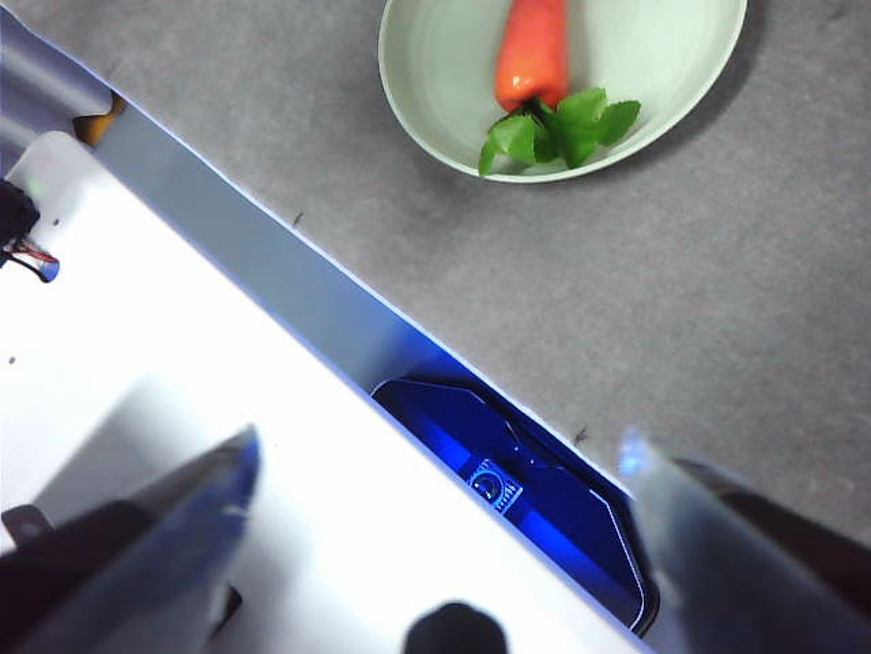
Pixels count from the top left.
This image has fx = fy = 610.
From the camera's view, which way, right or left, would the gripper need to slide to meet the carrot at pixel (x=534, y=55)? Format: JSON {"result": "right"}
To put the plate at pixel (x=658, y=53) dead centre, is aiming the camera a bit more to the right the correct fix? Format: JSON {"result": "yes"}
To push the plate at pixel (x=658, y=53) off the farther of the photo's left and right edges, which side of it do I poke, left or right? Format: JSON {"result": "right"}
